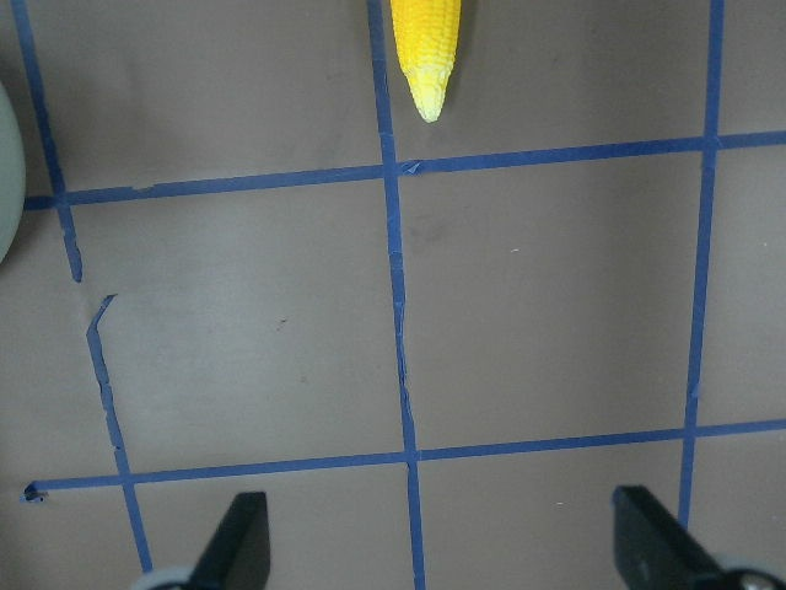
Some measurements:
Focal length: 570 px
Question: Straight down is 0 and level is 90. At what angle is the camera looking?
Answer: about 16 deg

